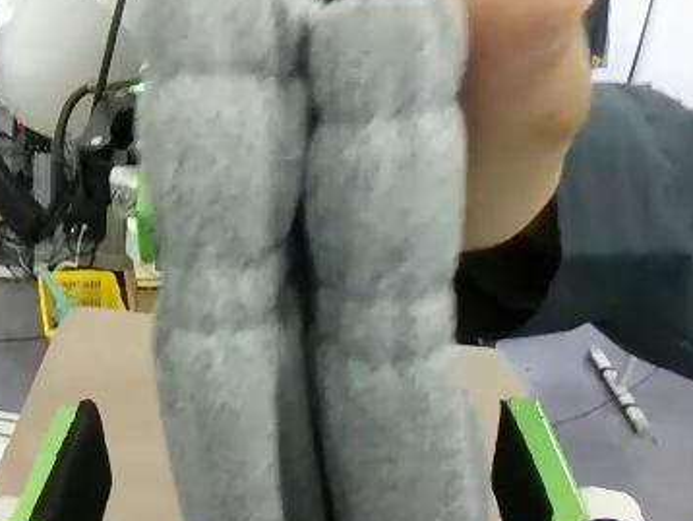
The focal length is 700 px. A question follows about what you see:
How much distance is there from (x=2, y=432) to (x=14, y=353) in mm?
1298

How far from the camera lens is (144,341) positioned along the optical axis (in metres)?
0.817

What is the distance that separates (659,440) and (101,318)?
77.54 inches

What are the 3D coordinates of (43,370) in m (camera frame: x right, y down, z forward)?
(-0.335, 0.126, 0.727)

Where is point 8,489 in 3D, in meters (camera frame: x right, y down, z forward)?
(-0.307, 0.214, 0.573)

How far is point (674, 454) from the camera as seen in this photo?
2110mm

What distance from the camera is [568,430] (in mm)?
2162

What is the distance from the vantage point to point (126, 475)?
0.620m

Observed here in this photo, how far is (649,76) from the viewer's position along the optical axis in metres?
4.838

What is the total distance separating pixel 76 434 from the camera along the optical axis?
118 mm

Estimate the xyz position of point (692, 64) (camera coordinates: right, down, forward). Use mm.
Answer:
(2448, -1339, 4408)

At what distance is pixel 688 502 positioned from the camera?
6.237 ft

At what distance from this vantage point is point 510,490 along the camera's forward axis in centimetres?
12.2

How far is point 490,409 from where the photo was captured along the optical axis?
2.684 feet
